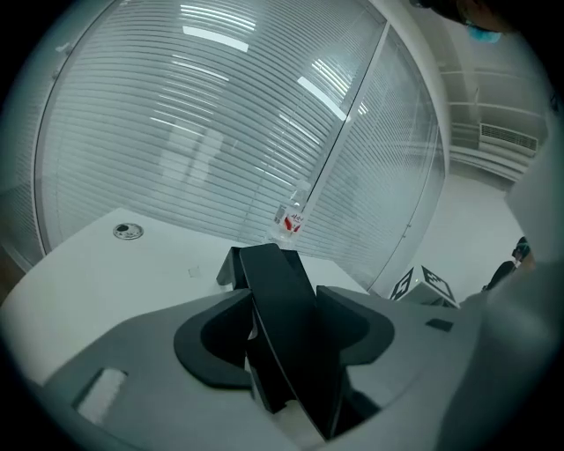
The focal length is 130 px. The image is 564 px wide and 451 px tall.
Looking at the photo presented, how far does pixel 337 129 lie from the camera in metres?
0.39

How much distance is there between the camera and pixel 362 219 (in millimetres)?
633

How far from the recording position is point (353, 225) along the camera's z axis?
0.62 m

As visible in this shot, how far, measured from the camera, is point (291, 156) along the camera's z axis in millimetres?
387

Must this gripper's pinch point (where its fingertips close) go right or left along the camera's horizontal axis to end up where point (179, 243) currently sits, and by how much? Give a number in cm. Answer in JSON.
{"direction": "left", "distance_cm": 24.5}

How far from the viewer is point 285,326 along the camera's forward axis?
75 mm

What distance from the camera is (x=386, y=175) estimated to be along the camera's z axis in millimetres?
589

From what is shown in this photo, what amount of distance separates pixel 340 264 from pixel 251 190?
0.61 m

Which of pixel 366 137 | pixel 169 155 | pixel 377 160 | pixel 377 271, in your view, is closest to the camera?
pixel 169 155

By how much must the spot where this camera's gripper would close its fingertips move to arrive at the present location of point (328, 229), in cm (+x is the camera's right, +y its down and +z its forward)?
(18.7, -3.5, 45.1)

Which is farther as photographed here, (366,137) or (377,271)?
(377,271)

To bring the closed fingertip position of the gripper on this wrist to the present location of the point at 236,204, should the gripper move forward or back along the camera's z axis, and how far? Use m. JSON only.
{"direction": "forward", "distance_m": 0.271}

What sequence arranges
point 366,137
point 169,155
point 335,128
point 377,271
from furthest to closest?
point 377,271 > point 366,137 > point 335,128 > point 169,155

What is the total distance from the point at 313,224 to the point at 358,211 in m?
0.27

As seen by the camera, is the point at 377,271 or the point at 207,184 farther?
the point at 377,271

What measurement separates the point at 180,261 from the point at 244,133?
34.6cm

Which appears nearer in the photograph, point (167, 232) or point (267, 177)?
point (167, 232)

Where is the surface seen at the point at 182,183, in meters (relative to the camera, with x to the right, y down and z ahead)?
(-0.267, -0.111, 0.296)

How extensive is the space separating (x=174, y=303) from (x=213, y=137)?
36.8cm

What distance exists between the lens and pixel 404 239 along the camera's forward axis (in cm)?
98.2

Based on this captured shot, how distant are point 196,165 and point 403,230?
1411 millimetres

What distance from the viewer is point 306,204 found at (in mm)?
433

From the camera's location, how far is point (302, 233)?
51.5 centimetres

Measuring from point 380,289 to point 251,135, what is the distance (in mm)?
1622

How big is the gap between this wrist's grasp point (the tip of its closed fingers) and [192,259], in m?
0.24

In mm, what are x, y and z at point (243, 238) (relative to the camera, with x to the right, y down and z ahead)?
(-131, 43, 426)

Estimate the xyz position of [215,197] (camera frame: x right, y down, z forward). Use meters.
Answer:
(-0.192, -0.078, 0.348)
